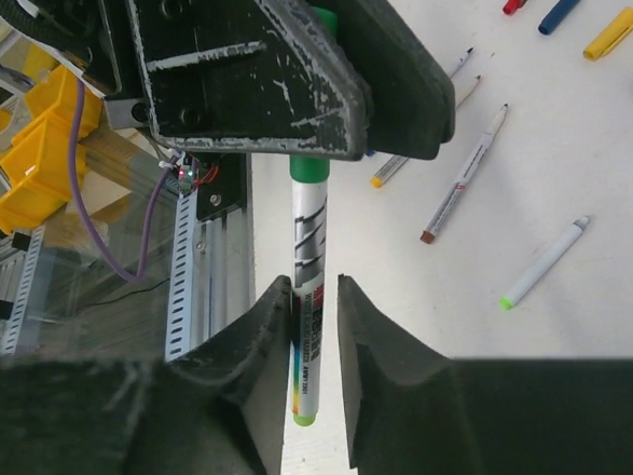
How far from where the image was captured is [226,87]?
0.113 metres

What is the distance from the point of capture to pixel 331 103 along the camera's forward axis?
0.078 meters

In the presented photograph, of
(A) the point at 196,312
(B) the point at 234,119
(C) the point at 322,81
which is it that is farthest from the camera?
(A) the point at 196,312

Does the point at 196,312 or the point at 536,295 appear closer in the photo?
the point at 536,295

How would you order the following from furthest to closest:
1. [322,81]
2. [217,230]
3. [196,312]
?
[217,230] → [196,312] → [322,81]

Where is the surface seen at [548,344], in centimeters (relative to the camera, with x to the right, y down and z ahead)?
(14.7, 6.8, 26.4)

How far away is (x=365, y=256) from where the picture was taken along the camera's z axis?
0.360 m

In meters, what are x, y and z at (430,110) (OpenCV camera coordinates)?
(0.023, -0.026, 0.086)

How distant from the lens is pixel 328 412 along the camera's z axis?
0.326 m

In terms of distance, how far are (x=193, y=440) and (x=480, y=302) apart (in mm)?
289

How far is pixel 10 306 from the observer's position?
26.66 inches

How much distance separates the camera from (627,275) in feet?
0.837

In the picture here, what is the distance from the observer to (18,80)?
6.517 ft

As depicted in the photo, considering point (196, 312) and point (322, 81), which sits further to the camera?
point (196, 312)

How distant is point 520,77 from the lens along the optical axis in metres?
0.344

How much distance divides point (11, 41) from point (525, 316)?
7.134 feet

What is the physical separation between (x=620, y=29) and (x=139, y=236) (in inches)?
22.14

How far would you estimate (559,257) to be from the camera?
0.906ft

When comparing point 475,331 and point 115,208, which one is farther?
point 115,208

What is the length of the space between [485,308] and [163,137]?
247mm

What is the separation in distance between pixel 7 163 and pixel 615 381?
0.926 meters

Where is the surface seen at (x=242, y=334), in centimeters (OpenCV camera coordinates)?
(-1.6, 2.1, 9.1)

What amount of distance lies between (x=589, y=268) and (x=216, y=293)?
334 mm
